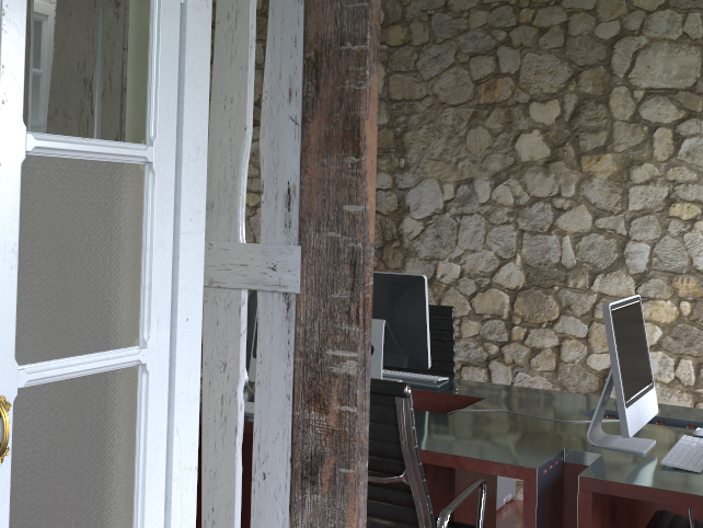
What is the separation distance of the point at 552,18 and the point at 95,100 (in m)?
3.60

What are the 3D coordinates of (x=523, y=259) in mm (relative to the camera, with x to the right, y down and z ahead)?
(902, -29, 5144)

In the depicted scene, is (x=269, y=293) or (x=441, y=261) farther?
(x=441, y=261)

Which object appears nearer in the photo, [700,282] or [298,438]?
[298,438]

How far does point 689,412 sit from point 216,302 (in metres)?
2.21

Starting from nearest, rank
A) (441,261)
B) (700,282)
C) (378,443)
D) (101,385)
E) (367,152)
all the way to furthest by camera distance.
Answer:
(101,385)
(367,152)
(378,443)
(700,282)
(441,261)

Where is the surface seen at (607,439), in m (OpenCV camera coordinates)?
(0.86, 0.59, 3.36)

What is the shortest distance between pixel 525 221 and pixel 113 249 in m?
3.45

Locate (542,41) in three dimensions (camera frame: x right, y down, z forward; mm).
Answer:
(996, -1162, 5035)

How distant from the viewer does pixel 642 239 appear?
4862 millimetres

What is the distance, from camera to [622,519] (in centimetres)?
370

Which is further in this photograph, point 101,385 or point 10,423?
point 101,385

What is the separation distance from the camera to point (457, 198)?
530 centimetres

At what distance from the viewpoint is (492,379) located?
524cm

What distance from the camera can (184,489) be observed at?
2.21 metres

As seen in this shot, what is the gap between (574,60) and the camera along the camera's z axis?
16.3 feet

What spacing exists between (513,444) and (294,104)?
1.46 metres

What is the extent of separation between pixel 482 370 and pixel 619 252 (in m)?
0.96

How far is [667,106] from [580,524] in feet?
8.37

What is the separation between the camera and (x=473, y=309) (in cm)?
529

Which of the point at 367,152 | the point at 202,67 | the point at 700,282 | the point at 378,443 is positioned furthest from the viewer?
the point at 700,282

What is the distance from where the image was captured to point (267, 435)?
2502 mm

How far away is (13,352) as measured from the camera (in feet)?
5.71
